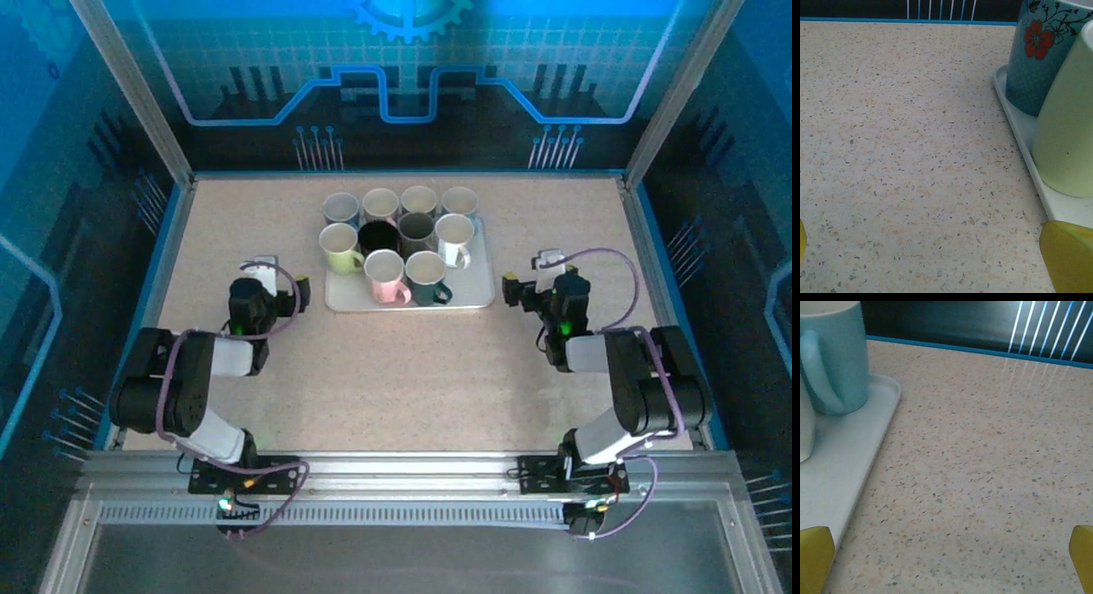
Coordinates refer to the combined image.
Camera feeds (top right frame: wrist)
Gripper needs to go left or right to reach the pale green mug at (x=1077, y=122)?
right

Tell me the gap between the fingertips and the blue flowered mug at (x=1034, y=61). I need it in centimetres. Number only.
17.2

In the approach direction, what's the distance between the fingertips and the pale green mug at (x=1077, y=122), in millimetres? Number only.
60

